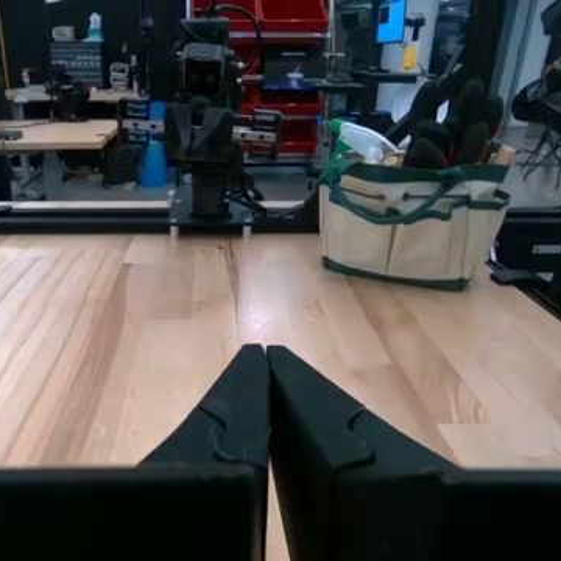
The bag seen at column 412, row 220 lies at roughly 535 millimeters from the camera.
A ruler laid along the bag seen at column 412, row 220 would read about 194 millimeters.
